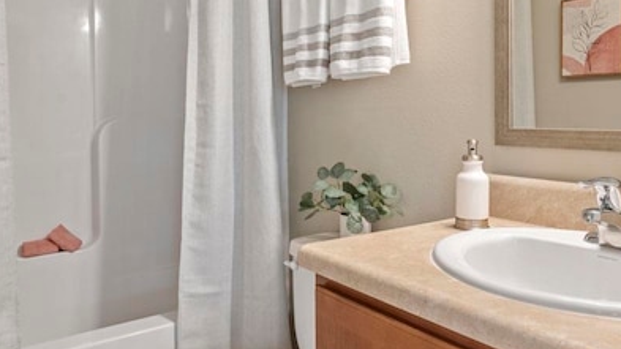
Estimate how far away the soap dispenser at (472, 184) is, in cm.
104.8
